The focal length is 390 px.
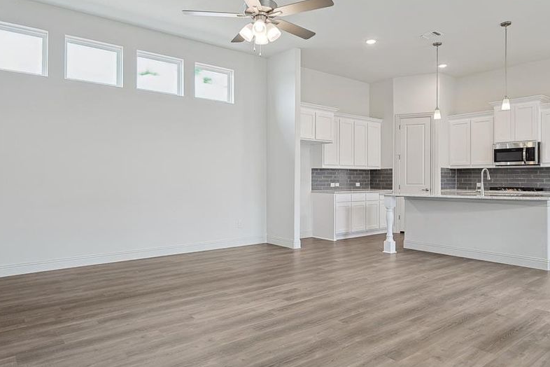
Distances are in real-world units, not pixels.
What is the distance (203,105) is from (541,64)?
6142 millimetres

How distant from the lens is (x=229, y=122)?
6603mm

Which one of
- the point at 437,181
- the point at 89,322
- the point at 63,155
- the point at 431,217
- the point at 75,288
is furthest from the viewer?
the point at 437,181

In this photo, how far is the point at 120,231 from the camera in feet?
18.0

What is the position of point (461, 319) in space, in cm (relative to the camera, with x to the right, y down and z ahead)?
(153, 112, 316)

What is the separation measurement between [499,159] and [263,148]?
172 inches

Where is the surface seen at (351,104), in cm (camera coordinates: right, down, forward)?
(170, -176, 857)

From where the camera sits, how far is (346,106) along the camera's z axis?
8445 mm

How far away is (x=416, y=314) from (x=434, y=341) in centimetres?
53

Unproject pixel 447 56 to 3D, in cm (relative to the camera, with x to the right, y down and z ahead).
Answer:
(308, -227, 685)

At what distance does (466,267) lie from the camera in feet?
16.3

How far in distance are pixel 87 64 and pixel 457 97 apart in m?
7.12

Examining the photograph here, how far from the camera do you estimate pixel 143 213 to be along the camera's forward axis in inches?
224

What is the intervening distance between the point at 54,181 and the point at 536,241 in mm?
6135

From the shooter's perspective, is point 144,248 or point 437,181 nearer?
point 144,248

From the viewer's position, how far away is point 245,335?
289 cm

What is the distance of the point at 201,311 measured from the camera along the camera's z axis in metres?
3.44

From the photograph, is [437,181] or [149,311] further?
[437,181]

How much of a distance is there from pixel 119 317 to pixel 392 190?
6503 millimetres

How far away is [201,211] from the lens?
627 centimetres

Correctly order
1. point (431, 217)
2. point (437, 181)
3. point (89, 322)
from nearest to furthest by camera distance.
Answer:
1. point (89, 322)
2. point (431, 217)
3. point (437, 181)

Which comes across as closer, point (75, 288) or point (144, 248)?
point (75, 288)

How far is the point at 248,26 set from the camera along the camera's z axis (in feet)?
11.3
